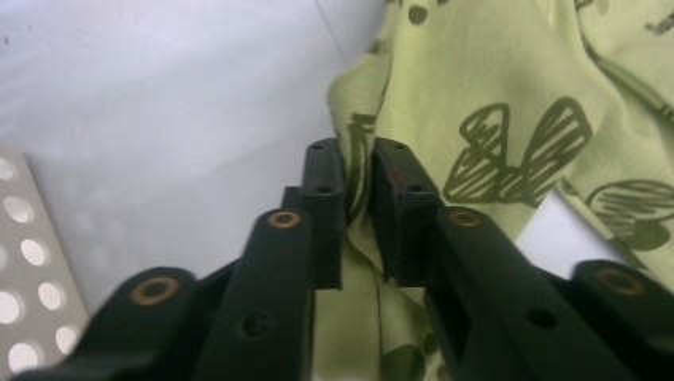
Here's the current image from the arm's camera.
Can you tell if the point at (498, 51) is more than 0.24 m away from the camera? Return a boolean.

false

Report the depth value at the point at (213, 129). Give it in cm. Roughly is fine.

Looks like 13 cm.

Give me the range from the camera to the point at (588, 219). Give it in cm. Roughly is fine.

Around 12 cm.

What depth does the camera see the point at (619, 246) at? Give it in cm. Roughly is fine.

I'd say 12 cm.

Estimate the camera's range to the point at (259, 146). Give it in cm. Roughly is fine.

It's 13 cm away.

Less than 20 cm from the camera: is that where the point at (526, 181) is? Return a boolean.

true

